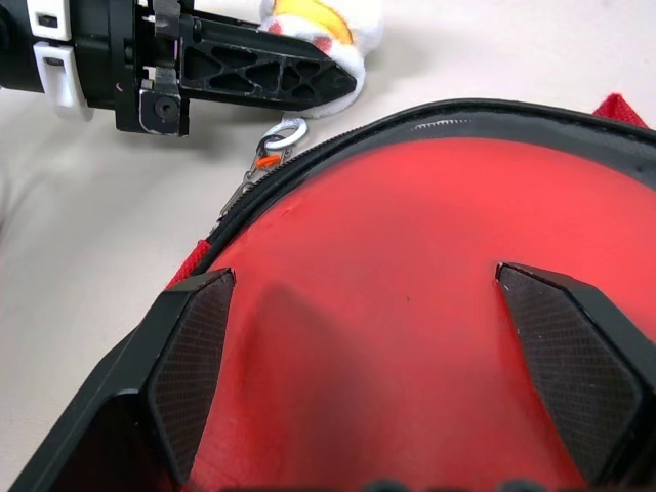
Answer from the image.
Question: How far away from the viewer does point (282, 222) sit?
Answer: 12.8 centimetres

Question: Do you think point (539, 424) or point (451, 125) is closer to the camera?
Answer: point (539, 424)

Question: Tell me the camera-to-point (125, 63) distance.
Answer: 16.0 centimetres

